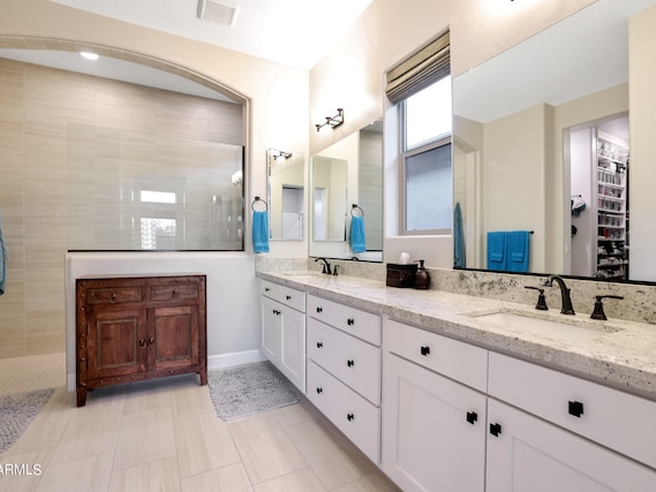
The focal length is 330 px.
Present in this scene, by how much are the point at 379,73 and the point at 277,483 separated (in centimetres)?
259

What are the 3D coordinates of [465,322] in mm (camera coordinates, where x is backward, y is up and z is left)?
(-1100, -252, -454)

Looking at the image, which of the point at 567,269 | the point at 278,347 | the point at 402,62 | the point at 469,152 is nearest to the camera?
the point at 567,269

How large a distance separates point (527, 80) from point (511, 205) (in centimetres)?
56

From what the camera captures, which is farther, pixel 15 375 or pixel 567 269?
pixel 15 375

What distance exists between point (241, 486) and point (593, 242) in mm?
1834

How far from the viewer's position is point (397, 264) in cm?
209

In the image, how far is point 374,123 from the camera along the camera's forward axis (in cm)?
247

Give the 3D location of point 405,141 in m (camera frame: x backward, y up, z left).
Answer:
(-2.34, 0.74, -0.54)

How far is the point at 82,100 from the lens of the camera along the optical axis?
337 cm

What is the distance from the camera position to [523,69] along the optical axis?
151 centimetres

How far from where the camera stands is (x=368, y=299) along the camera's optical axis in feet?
5.12

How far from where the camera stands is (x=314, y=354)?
2051mm

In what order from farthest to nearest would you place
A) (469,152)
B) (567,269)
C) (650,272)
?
(469,152) → (567,269) → (650,272)

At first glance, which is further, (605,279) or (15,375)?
(15,375)

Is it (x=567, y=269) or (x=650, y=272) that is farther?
(x=567, y=269)

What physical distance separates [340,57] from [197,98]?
186cm

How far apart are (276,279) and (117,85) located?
2784 mm

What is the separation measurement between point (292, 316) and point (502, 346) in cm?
161

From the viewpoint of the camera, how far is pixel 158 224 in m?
2.99

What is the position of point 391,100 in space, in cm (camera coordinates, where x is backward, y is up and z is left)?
(-236, 103, -45)

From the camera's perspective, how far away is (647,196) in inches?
43.9

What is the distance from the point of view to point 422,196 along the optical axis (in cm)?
217
